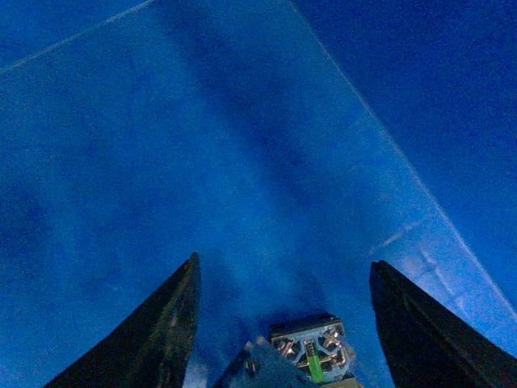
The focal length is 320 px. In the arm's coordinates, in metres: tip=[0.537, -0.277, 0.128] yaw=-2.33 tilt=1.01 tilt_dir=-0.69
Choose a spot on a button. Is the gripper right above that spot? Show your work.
Button: at (312, 349)
Going straight down, the gripper lands at: (288, 307)
Error right in the picture ≈ 0.010 m
Error up in the picture ≈ -0.021 m
Picture right, in the arm's axes = (cos(yaw), sin(yaw)) = (cos(-2.33), sin(-2.33)) = (-0.688, -0.725)
Picture up, in the arm's axes = (-sin(yaw), cos(yaw)) = (0.725, -0.688)
Move = error right * picture right + error up * picture up = 0.010 * (-0.688, -0.725) + (-0.021) * (0.725, -0.688) = (-0.022, 0.007) m
New position = tip + move = (0.537, -0.277) + (-0.022, 0.007) = (0.515, -0.270) m
Distance to move = sqrt((-0.022)^2 + 0.007^2) = 0.023 m
Lined up (within 0.02 m)? 0.023 >= 0.02, so no
